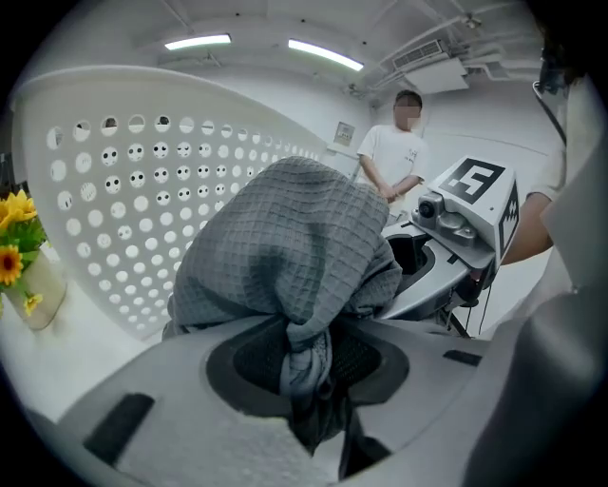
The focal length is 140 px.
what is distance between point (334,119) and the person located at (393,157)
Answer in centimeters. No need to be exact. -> 353 cm.
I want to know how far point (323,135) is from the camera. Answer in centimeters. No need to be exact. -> 331 cm.
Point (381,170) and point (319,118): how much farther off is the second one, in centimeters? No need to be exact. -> 216 cm.
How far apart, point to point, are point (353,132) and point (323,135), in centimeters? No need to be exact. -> 90 cm.
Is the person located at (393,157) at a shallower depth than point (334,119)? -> Yes.
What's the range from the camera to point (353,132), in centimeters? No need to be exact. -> 333 cm.
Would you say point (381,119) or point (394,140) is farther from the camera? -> Point (381,119).
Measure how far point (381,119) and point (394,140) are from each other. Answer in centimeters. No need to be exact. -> 352 cm.
